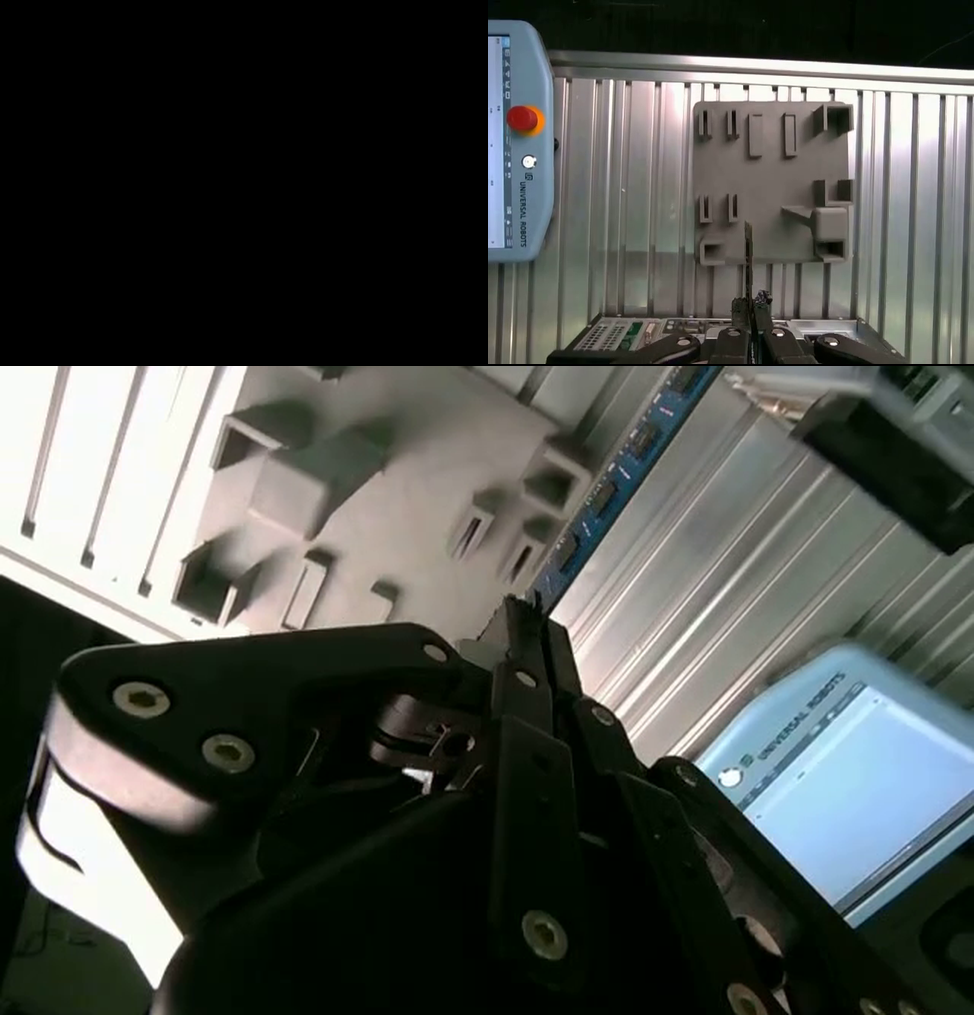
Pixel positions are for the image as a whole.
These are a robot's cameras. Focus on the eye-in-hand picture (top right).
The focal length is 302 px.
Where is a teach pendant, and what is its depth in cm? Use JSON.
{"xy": [518, 144], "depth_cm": 35.8}
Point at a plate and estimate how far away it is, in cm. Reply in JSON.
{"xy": [769, 182], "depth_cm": 40.0}
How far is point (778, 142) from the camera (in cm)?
40.0
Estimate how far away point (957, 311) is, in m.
0.416
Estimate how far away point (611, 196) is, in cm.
39.9
